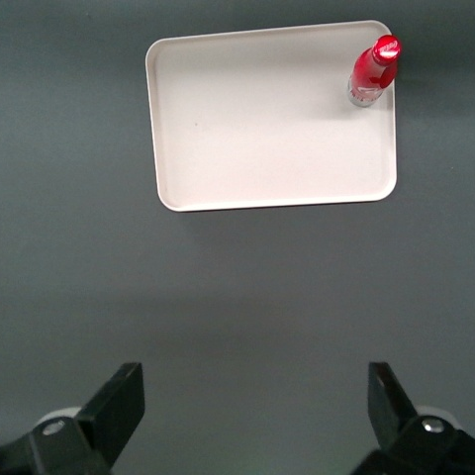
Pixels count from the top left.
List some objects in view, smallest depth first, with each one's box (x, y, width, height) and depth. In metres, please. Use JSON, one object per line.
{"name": "red bottle", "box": [347, 35, 54, 72], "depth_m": 0.446}
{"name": "white rectangular tray", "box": [146, 21, 250, 190], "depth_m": 0.596}

